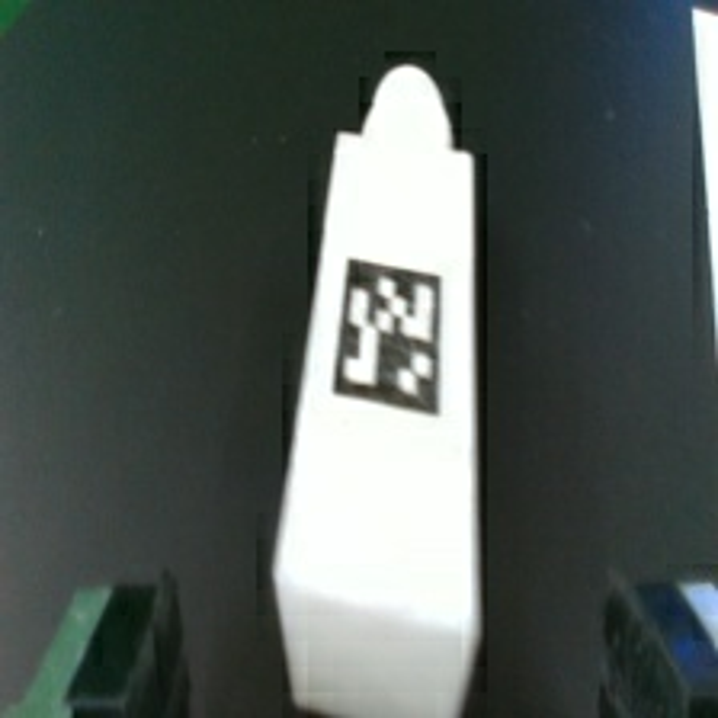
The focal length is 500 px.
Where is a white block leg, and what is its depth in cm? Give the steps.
Pixel: (386, 386)
Opposite edges: (303, 394), (473, 392)
Apparent size = sqrt((473 - 303)^2 + (394 - 392)^2) = 170 px
Physical size: about 3.0 cm
Depth = focal length * physical size / apparent size = 500 * 3.0 / 170 = 8.8 cm
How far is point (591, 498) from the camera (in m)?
0.117
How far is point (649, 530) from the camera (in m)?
0.114
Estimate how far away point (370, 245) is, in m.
0.104
